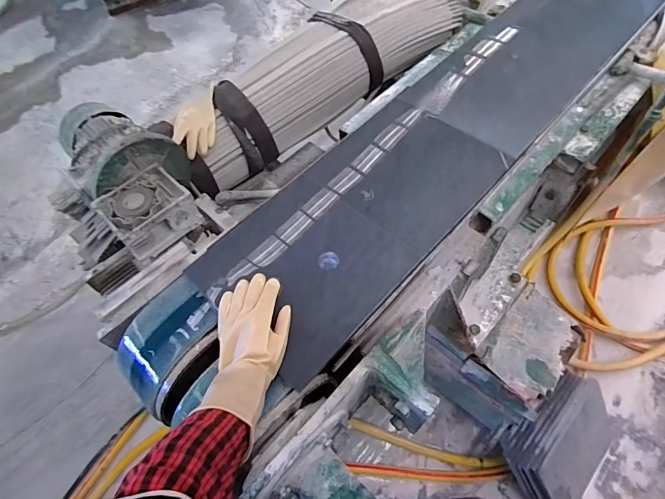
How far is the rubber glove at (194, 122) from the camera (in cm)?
105.1
